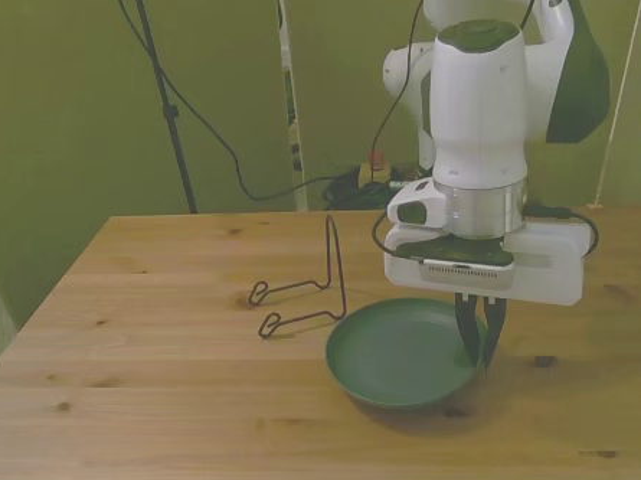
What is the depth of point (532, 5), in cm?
61.5
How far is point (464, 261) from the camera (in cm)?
55.0
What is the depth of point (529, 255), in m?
0.522
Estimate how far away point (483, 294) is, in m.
0.566
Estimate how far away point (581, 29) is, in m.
0.543
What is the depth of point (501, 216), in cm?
49.6
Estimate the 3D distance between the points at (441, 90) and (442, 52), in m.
0.030
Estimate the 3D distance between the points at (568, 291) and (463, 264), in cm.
10.0
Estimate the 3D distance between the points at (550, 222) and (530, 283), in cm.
6.1
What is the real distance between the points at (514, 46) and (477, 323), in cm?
28.4
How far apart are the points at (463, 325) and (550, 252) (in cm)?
13.1
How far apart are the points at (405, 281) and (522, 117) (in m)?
0.208
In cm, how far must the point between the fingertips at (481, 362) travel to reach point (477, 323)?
5.1
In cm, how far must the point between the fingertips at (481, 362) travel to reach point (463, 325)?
5.8
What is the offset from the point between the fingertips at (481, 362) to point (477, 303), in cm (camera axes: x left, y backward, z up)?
1.1, 3.1, 6.8
